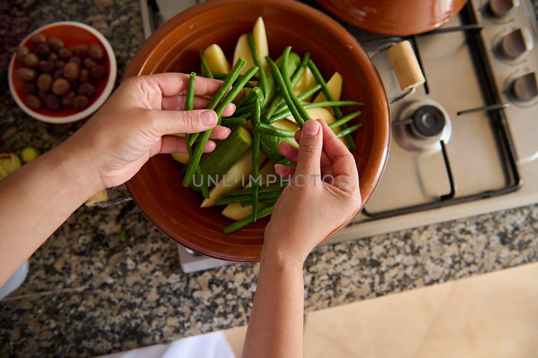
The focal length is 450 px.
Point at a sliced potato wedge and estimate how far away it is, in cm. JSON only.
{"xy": [232, 178], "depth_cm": 48.8}
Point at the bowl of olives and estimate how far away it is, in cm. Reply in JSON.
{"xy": [62, 72], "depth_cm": 55.8}
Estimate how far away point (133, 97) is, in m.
0.42
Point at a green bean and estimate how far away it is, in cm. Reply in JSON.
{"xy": [207, 132], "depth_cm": 44.7}
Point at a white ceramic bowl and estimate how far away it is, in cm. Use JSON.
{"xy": [72, 38], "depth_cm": 57.8}
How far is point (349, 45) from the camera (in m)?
0.47
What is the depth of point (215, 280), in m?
0.56
